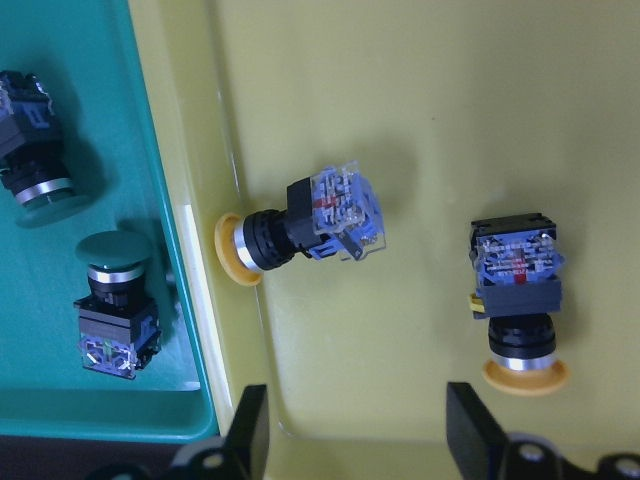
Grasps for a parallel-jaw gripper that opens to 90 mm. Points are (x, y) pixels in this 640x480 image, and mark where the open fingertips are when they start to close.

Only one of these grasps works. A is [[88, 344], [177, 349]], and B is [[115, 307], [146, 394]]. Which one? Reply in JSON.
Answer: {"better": "A", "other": "finger_hits_object"}

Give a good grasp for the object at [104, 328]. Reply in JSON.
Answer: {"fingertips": [[81, 289], [172, 305]]}

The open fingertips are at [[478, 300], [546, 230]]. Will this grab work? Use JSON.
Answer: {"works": false, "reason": "too_narrow"}

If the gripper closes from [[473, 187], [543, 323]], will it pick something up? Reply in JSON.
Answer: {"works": false, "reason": "finger_hits_object"}

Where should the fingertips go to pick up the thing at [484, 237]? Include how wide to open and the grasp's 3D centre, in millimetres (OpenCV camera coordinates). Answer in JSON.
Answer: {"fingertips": [[444, 302], [575, 288]], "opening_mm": 60, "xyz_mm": [90, 27, 224]}

